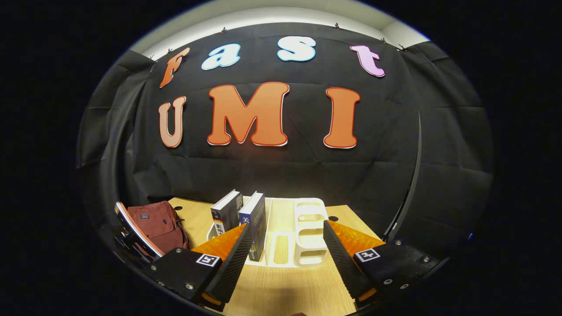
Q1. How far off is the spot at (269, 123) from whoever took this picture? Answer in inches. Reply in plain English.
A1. The spot at (269, 123) sits about 20.5 inches away.

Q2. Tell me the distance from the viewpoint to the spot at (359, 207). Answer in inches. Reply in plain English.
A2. 25.0 inches, roughly.

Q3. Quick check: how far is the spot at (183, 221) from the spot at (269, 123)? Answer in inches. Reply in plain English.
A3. That's roughly 25.3 inches.

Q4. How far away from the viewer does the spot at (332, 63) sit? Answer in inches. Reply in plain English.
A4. Approximately 18.2 inches.

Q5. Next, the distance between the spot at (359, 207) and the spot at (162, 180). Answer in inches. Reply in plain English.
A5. Just about 43.8 inches.

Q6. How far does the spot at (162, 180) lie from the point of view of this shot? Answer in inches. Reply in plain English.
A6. It's about 22.6 inches away.

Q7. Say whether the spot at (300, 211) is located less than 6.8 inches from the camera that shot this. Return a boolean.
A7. False

